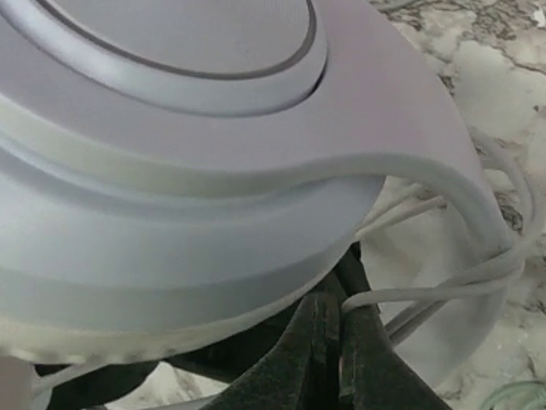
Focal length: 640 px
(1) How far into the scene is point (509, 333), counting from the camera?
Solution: 306mm
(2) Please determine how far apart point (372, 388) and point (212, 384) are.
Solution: 404mm
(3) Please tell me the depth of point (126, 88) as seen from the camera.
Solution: 91mm
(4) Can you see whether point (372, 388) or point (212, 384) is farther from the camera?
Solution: point (212, 384)
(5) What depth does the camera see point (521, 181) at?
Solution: 295mm
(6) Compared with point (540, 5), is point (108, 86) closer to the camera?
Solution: yes
